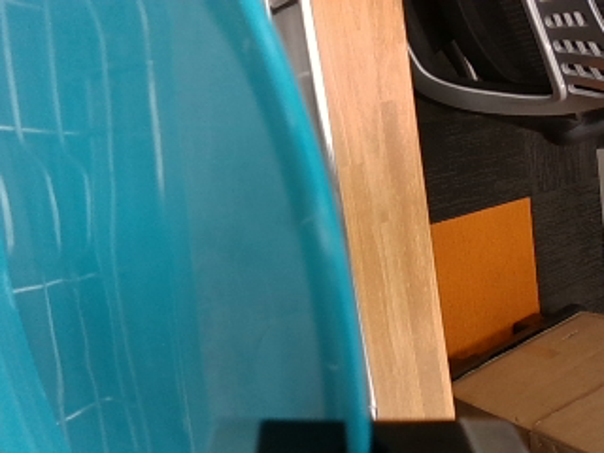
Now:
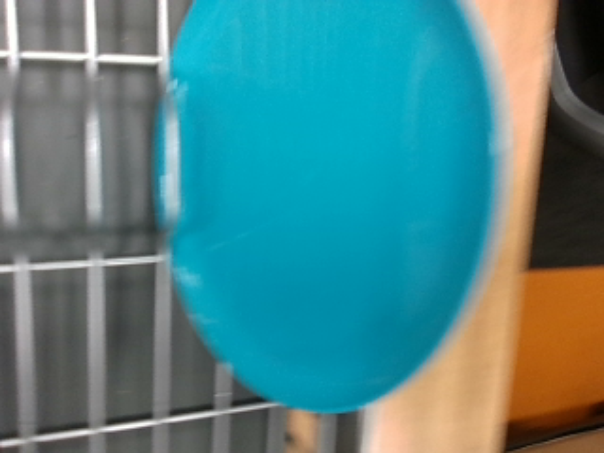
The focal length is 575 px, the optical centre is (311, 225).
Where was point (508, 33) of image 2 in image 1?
[385, 20]
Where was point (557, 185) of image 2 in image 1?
[443, 140]
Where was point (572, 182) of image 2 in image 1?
[454, 134]
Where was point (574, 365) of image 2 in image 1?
[491, 293]
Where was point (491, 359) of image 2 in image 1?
[427, 280]
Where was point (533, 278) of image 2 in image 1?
[440, 226]
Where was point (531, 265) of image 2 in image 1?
[436, 215]
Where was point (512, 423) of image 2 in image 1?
[451, 358]
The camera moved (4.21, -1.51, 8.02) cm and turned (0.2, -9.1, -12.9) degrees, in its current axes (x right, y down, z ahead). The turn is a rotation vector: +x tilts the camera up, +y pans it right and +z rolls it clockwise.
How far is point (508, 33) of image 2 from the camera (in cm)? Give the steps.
Match in image 1: (385, 20)
Lens distortion: small
Without the rotation = (385, 20) rotated by (-0.2, 9.1, 12.9) degrees = (526, 47)
Disparity in x = 526 - 508 = 18 px
Pixels from centre = 526 - 311 = 215 px
Depth = (focal length * move right - pixels from centre * move ahead) / disparity = (575 * 4.21 - 215 * 8.02) / 18 = (2420.75 - 1724.3) / 18 = 696.45 / 18 = 38.7 cm
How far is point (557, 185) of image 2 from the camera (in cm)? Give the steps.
Match in image 1: (443, 140)
Lens distortion: small
Without the rotation = (443, 140) rotated by (-0.2, 9.1, 12.9) degrees = (559, 181)
Disparity in y = 181 - 185 = -4 px, too small to triangulate
Estimated depth: about 135.2 cm
